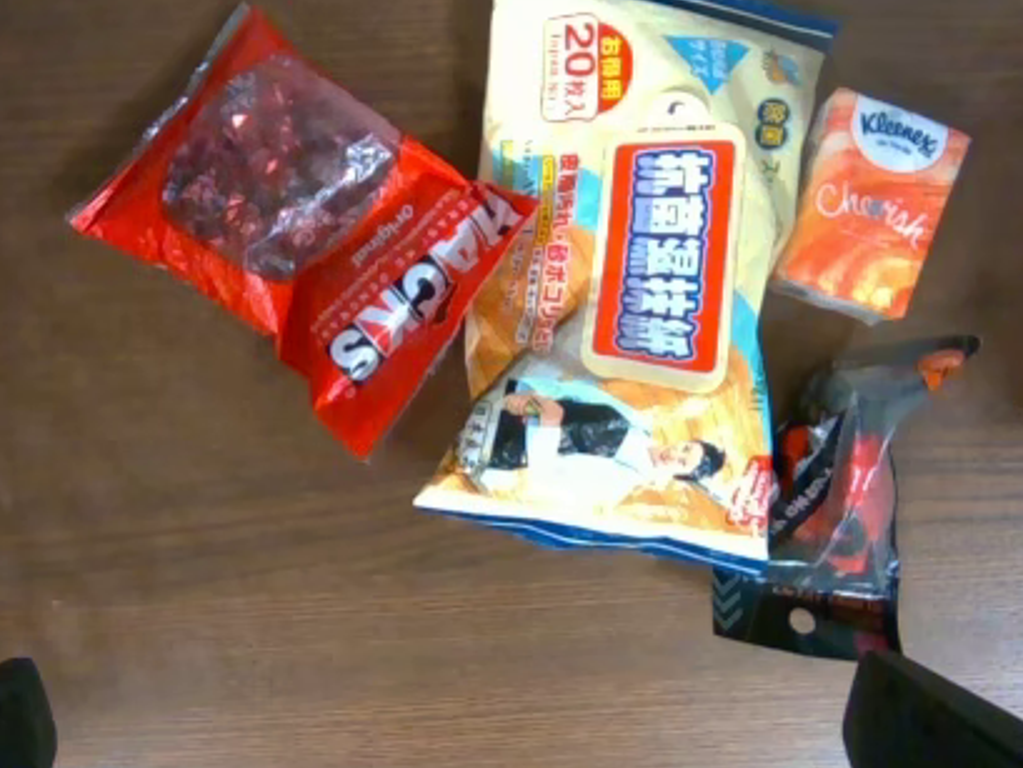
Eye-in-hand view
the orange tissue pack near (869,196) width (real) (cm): 5.1
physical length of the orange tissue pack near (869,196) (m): 0.078
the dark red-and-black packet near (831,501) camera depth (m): 0.295
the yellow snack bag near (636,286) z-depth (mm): 292
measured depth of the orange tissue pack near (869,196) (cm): 30.0
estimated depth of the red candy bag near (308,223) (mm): 303
